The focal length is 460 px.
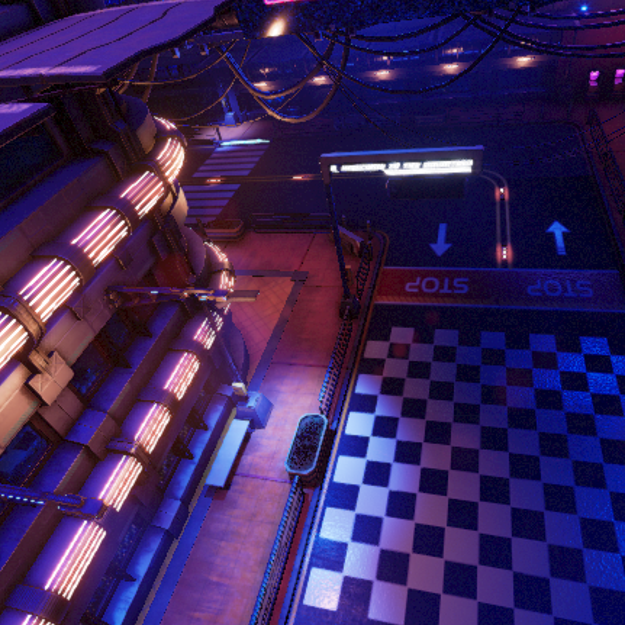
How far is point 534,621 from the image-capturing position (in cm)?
1116

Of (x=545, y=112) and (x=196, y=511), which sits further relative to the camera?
(x=545, y=112)

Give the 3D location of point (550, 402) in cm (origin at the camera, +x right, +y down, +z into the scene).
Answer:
(829, 315, 1562)

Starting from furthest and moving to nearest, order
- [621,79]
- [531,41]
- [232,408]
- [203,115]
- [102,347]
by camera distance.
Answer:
1. [203,115]
2. [621,79]
3. [232,408]
4. [531,41]
5. [102,347]

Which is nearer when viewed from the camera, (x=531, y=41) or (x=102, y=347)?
(x=102, y=347)

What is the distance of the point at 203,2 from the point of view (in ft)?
26.7

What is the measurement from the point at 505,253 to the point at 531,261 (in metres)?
1.29

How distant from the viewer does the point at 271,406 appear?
1748 cm

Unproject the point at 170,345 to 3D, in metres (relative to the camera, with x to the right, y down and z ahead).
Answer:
(-4.16, 1.02, 13.92)

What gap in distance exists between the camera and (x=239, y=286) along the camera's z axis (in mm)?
23662

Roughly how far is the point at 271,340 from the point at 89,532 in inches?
440

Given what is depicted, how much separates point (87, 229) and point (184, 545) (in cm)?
986

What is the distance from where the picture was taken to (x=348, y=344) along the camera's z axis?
19254 mm

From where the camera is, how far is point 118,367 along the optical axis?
12.6 m

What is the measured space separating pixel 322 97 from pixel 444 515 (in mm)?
34754

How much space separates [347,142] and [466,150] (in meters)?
21.9

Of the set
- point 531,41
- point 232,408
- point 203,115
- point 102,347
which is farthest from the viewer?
point 203,115

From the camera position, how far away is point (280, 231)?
88.3 feet

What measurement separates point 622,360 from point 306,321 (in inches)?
491

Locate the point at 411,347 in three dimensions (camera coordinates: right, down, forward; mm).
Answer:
(4066, 1458, 18732)

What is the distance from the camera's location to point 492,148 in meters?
30.1

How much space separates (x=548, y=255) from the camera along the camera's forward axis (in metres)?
21.3

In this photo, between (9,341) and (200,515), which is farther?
(200,515)
